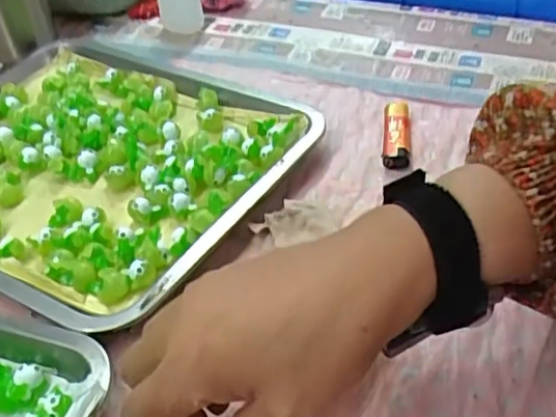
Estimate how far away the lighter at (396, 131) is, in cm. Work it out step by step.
Opposite edges: (398, 100), (395, 170)
True size ≈ 5.4 cm
Size in pixels = √((398 - 395)² + (170 - 100)²) = 70 px
Focal length ≈ 670 px
Depth = focal length · true size / size in pixels = 670 · 5.4 / 70 = 51.7 cm
